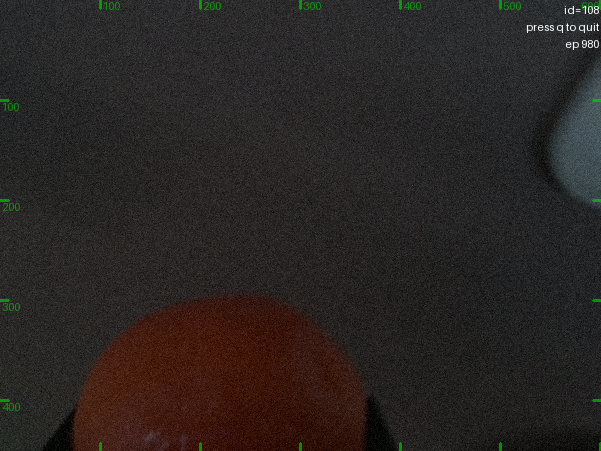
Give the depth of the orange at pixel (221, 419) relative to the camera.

0.108 m.

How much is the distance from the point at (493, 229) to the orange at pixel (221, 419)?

0.269 m.

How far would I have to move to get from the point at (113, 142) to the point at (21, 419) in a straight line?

0.249 m.

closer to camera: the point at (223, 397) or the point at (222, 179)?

The point at (223, 397).

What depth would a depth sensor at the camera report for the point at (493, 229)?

0.339 m.

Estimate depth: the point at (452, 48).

0.295 m.

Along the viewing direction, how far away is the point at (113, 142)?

0.317 m.

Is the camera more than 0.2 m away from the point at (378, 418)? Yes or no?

No.

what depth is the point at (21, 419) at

0.411 m.

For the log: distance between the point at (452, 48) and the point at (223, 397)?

0.246 m.

